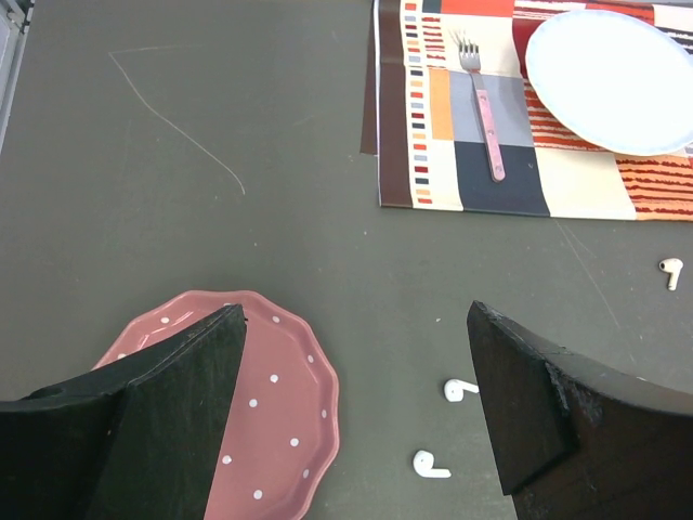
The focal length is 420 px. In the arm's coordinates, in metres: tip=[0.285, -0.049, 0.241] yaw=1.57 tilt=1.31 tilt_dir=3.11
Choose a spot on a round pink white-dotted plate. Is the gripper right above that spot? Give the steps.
Round pink white-dotted plate: at (279, 444)
Where the gripper would land: (333, 392)
Offset right in the image ≈ -0.040 m
Offset up in the image ≈ -0.038 m
Image right, in the arm's axes = (cos(yaw), sin(yaw)) = (cos(1.57), sin(1.57)) = (0.001, 1.000)
Image up, in the arm's axes = (-sin(yaw), cos(yaw)) = (-1.000, 0.001)
Move = offset right × image right + offset up × image up = -0.040 × (0.001, 1.000) + (-0.038) × (-1.000, 0.001) = (0.038, -0.040) m
New position = tip + move = (0.285, -0.049) + (0.038, -0.040) = (0.323, -0.089) m
Length of the move = √(0.038² + (-0.040)²) = 0.055 m
Lined up (within 0.02 m)? 0.055 ≥ 0.02, so no
